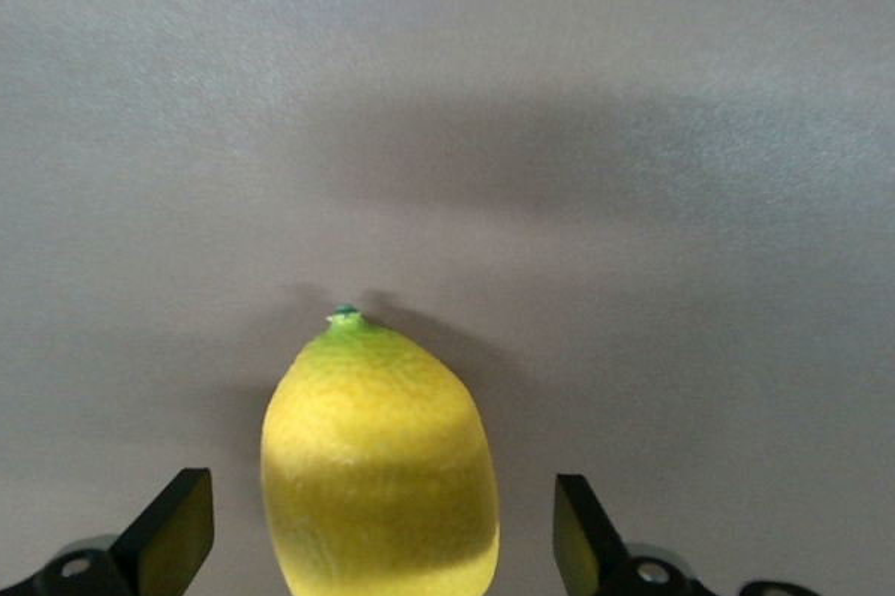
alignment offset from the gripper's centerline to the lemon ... 0.0 inches left, 1.0 inches up
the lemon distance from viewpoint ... 5.4 inches
